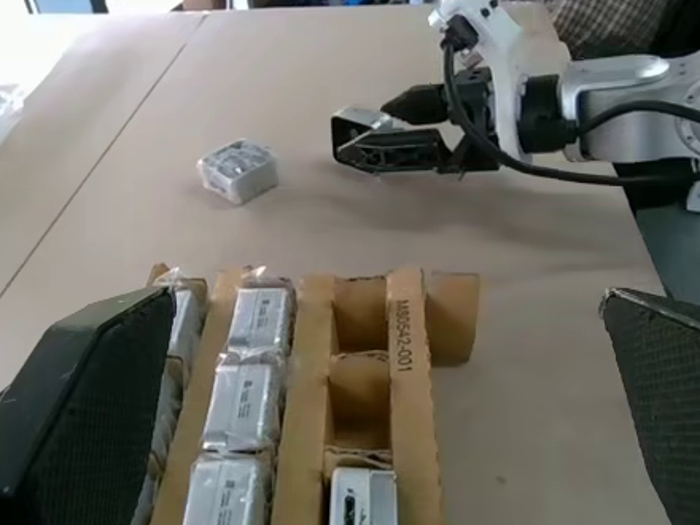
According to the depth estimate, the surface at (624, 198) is forty centimetres from the camera.
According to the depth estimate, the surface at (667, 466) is eight centimetres from the camera.
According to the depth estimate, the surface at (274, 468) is twenty-three centimetres from the camera.
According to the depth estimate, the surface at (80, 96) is fifty-four centimetres from the camera.
